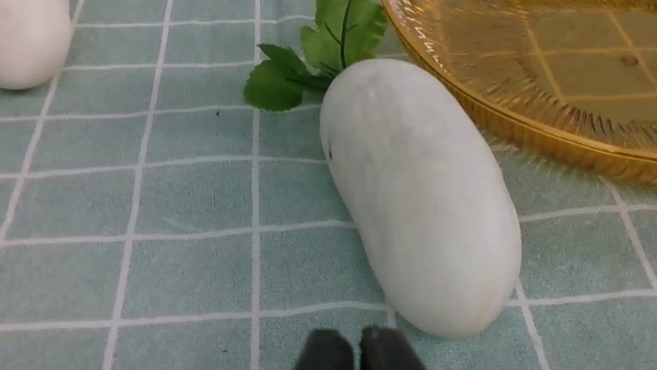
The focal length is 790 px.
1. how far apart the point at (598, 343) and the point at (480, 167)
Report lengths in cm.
roughly 7.1 cm
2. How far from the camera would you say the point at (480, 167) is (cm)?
roughly 25.3 cm
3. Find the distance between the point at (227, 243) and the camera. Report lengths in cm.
roughly 29.4 cm
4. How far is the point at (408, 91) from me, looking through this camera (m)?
roughly 0.280 m
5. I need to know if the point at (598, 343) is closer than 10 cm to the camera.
no
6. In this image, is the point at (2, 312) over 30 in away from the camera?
no
